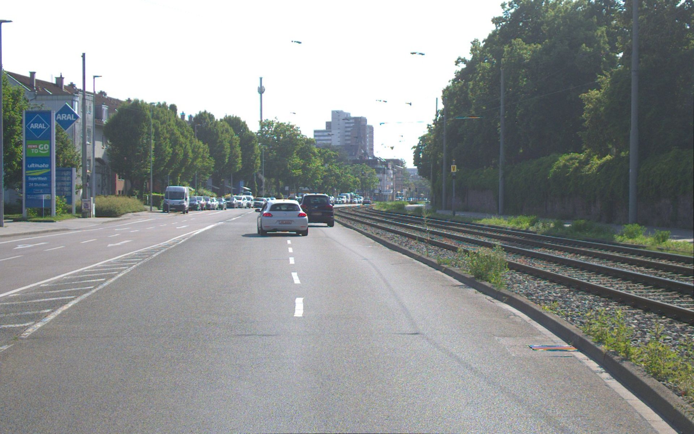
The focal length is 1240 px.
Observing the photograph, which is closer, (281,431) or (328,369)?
(281,431)

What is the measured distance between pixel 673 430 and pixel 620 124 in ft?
167

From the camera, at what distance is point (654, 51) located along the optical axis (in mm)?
56929

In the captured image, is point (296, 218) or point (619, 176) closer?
point (296, 218)

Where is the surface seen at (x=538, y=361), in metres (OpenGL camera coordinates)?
(1.79, -1.36, -11.48)

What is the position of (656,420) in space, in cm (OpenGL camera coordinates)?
(214, -142, -852)

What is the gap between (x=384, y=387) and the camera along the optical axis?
32.4ft

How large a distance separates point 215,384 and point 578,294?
10436 mm

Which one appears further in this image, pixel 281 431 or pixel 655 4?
pixel 655 4

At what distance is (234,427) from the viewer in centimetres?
815

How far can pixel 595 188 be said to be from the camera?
62.4 m

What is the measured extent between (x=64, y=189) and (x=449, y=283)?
200 ft

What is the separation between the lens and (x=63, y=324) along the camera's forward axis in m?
14.3

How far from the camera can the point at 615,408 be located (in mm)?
8902

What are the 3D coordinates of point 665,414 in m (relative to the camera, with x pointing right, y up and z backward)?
(2.25, -1.41, -8.70)

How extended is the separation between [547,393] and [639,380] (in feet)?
2.98

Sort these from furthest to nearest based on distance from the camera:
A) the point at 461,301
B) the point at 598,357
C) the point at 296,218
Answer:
the point at 296,218
the point at 461,301
the point at 598,357

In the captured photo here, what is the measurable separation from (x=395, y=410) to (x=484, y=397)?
3.40ft

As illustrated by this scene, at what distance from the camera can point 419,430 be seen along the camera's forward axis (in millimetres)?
8137

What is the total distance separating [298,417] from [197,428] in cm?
83

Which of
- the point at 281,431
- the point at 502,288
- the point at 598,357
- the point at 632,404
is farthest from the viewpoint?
the point at 502,288

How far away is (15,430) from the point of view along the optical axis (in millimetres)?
7969

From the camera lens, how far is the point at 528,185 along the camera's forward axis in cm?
7985
